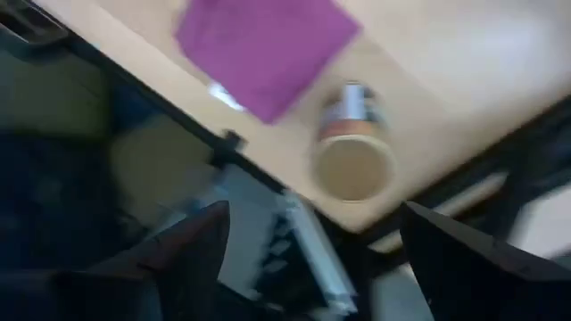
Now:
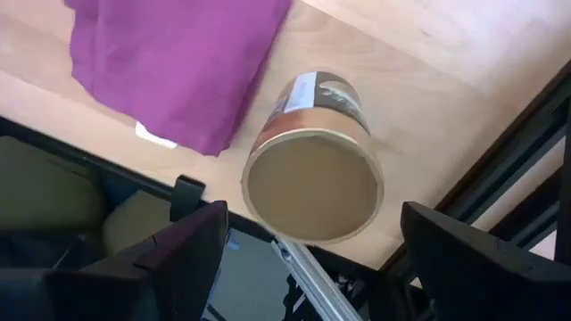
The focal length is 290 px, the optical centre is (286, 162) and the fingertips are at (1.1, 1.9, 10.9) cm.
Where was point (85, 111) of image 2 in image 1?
[166, 61]
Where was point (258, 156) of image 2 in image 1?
[329, 146]
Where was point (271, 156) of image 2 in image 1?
[336, 145]
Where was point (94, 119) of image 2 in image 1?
[172, 69]
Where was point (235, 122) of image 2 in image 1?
[287, 103]
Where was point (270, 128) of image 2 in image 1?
[336, 128]
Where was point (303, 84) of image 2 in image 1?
[354, 97]
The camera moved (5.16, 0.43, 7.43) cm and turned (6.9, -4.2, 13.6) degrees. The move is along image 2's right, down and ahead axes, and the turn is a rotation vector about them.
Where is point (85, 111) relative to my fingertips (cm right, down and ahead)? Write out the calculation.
Match in image 1: (166, 61)
Lens distortion: small
Without the rotation = (166, 61) rotated by (-6.9, 4.2, -13.6) degrees = (178, 127)
Shift in x = 178 - 85 = 93 px
Pixels from centre = 178 - 286 = -108 px
Depth = (focal length · move right - pixels from centre · move ahead) / shift = (290 · 5.16 - (-108) · 7.43) / 93 = (1496.4 - (-802.44)) / 93 = 2298.84 / 93 = 24.7 cm
Right of the camera ≈ -17.4 cm
Down from the camera ≈ -4.4 cm
Offset = (right, down, depth) - fingertips = (-17.4, -4.4, 24.7) - (1.1, 1.9, 10.9) = (-18.5, -6.3, 13.8) cm
Between the fingers? no
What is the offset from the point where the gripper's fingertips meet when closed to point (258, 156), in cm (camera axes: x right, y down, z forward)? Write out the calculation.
Match in image 1: (329, 146)
Lens distortion: small
Without the rotation = (329, 146) rotated by (-6.9, 4.2, -13.6) degrees = (350, 168)
Shift in x = 350 - 258 = 92 px
Pixels from centre = 350 - 286 = 64 px
Depth = (focal length · move right - pixels from centre · move ahead) / shift = (290 · 5.16 - 64 · 7.43) / 92 = (1496.4 - 475.52) / 92 = 1020.88 / 92 = 11.1 cm
Right of the camera = (x - centre x) · depth / focal length = (258 - 286) · 11.1 / 290 = -1.1 cm
Down from the camera = (y - centre y) · depth / focal length = (156 - 162) · 11.1 / 290 = -0.2 cm
Offset = (right, down, depth) - fingertips = (-1.1, -0.2, 11.1) - (1.1, 1.9, 10.9) = (-2.2, -2.1, 0.2) cm
Between the fingers? no
